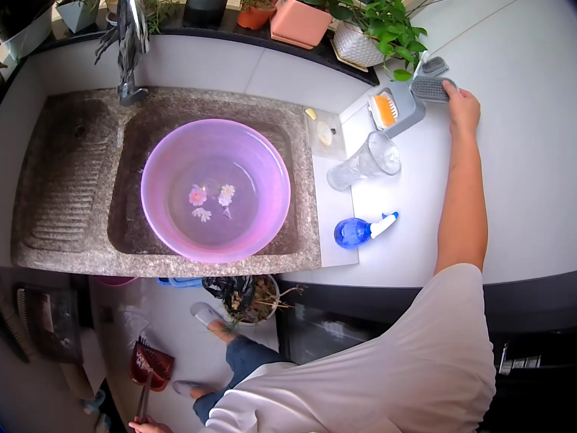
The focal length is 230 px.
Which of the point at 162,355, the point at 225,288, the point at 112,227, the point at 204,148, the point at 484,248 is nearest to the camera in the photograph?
the point at 484,248

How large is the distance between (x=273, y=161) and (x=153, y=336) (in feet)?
3.715

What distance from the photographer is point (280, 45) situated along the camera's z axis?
0.466 m

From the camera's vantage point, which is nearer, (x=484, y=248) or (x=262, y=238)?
(x=484, y=248)

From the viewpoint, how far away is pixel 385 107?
565 mm

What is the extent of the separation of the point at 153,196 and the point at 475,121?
28.80 inches

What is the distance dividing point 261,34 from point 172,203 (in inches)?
21.20

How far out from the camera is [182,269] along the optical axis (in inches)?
19.58

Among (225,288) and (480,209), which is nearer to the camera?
(480,209)

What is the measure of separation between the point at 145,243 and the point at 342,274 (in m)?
0.653

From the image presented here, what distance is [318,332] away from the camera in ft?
4.199

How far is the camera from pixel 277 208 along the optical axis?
630mm

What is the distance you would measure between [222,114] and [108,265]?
572 mm

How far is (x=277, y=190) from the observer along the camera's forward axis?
64.0cm

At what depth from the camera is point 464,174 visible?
298 mm

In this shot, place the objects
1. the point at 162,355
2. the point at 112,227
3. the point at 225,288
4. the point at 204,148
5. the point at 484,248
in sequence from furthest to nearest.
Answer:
the point at 162,355 > the point at 225,288 > the point at 204,148 > the point at 112,227 > the point at 484,248

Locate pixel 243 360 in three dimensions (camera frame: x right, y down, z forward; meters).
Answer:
(-0.140, 0.451, 0.611)

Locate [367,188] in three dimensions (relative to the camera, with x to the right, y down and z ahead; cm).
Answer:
(24.2, -8.6, 68.1)

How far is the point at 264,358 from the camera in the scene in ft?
1.864

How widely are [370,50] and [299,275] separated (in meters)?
0.965

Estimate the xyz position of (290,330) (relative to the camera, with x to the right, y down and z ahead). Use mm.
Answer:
(15, 685, 1276)

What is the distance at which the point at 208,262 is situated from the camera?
516mm
